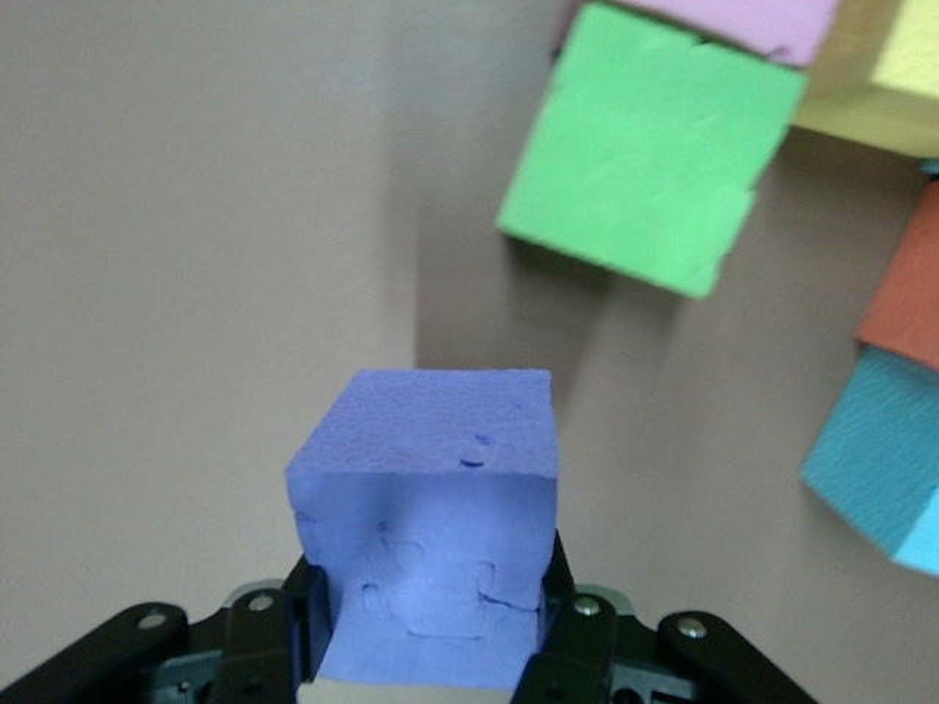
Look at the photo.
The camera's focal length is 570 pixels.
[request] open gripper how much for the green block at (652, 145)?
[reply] About 6.1 cm.
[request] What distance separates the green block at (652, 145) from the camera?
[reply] About 14.7 cm.
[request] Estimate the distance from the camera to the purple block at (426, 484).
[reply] About 11.8 cm.
